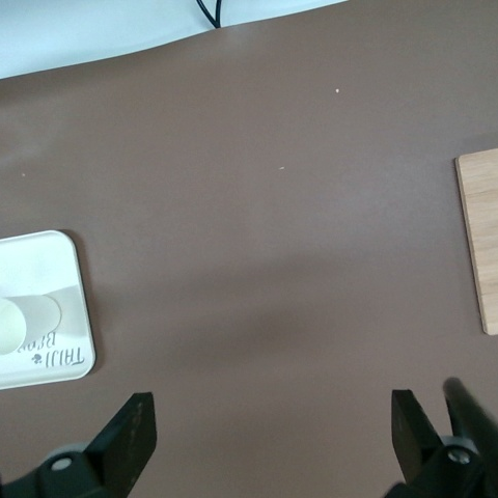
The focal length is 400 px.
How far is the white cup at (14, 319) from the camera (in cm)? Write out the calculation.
True span ~ 6.9 cm
Edge pixels: (13, 296), (17, 349)
Span in pixels = sqrt((17 - 13)**2 + (349 - 296)**2) = 53 px
Distance from the camera = focal length * true span / span in pixels = 400 * 6.9 / 53 = 52.1 cm
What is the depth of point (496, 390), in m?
0.540
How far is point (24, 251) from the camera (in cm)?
58.7
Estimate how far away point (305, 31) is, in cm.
53.9
